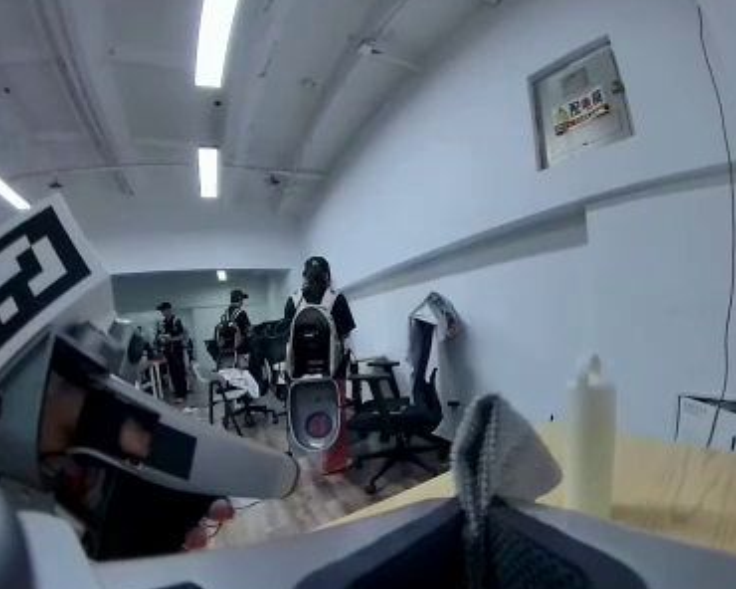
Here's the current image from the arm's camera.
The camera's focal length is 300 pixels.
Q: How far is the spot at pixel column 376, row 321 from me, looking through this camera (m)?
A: Maybe 3.02 m.
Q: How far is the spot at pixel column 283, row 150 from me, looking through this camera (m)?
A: Maybe 3.94 m.
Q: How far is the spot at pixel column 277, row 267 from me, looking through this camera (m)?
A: Maybe 5.36 m.
